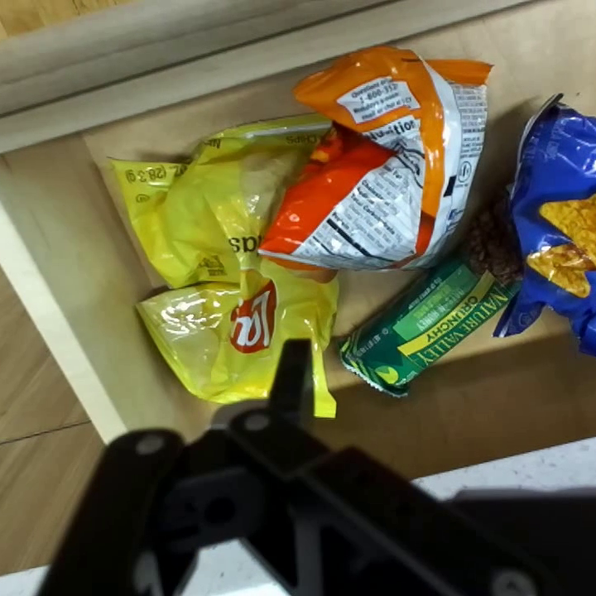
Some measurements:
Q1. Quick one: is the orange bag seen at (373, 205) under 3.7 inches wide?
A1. Yep

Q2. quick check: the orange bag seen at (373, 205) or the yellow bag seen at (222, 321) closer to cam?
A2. orange bag

